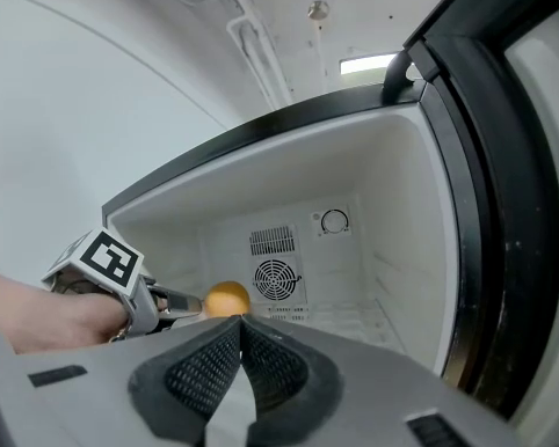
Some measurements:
Not the pixel distance, the real one: how far is the fridge seen at (403, 218) from pixel (263, 149)? [centimetres] Reply in plain English.
=> My estimate is 12.3cm.
Estimate the camera's range to the fridge seen at (403, 218). [centimetres] Reply in plain English.
=> Roughly 13.5cm.
In this image, is pixel (109, 99) over 20cm away from the camera? Reply YES or NO.
=> YES.
Work out how far pixel (227, 122) is from the camera's viewpoint. [centimetres] Reply in plain English.
=> Roughly 134.9cm from the viewpoint.
Distance of pixel (121, 202) from the lens? [centimetres] Reply in plain English.
=> About 16.9cm.
farther from camera: pixel (263, 149) than pixel (194, 185)? Reply YES or NO.
=> NO.
How far does the camera sit from pixel (132, 198)? [centimetres] Reply in plain English.
=> About 16.0cm from the camera.
Estimate how far from the lens pixel (240, 85) is. [centimetres] Reply in plain English.
=> Pixel (240, 85) sits about 178.7cm away.
